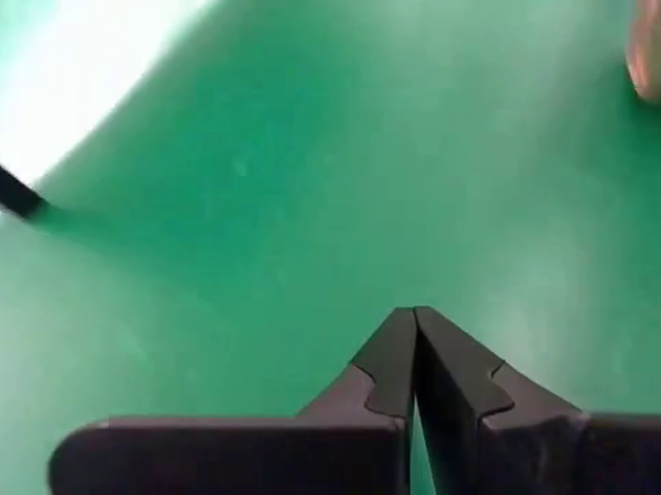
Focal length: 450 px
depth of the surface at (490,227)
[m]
0.144m
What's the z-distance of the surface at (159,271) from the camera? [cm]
15.9cm
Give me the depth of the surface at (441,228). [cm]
14.7cm
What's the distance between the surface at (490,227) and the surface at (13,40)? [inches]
10.4in
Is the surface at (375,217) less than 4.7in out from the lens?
no
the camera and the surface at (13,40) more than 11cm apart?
yes
